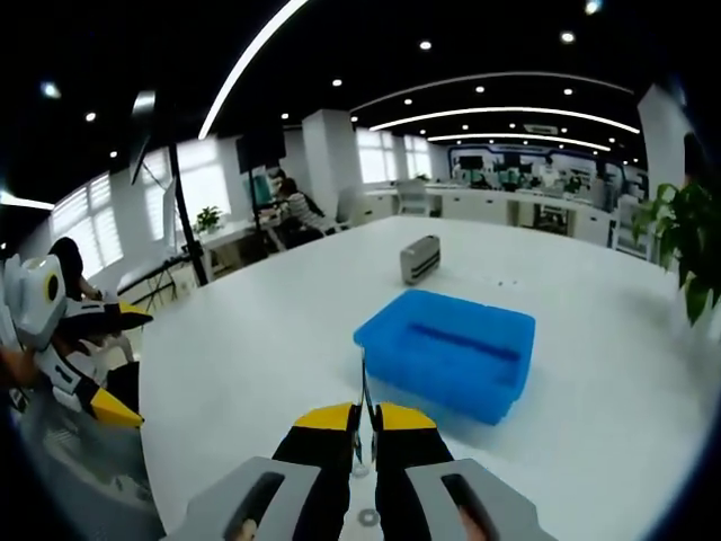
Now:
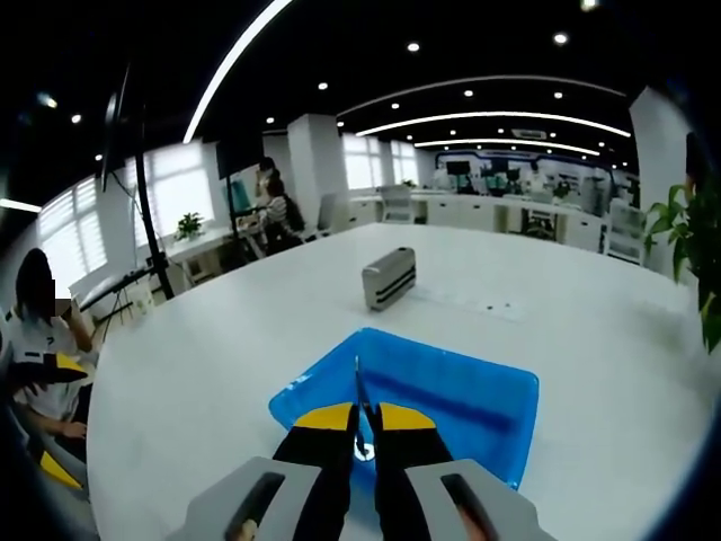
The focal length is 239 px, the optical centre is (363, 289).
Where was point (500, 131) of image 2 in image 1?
[512, 126]
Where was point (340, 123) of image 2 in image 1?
[354, 118]
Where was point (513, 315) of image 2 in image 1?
[519, 289]
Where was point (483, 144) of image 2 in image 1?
[496, 139]
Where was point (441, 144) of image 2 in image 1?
[453, 139]
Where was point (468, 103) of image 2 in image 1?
[479, 98]
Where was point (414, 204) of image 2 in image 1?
[429, 198]
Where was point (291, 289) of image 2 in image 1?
[333, 270]
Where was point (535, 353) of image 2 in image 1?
[536, 315]
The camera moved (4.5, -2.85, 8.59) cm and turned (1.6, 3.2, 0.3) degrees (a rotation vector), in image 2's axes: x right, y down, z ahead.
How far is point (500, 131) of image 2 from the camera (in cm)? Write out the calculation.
Match in image 1: (512, 126)
Lens distortion: too large to triangulate
Estimated depth ~ 389.4 cm
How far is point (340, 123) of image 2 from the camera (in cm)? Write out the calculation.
Match in image 1: (354, 118)
Lens distortion: too large to triangulate
Estimated depth ~ 425.3 cm
